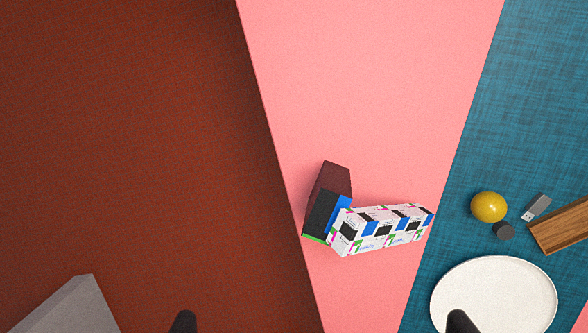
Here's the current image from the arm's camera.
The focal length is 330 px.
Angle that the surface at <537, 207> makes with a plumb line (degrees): 89
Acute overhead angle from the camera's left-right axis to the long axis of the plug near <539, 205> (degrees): 61
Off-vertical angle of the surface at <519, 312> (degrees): 90
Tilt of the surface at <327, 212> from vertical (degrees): 90
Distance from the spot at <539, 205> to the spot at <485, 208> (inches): 3.1
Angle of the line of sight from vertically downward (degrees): 20
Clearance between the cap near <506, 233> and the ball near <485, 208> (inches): 0.7
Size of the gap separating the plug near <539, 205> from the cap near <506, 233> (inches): 0.6
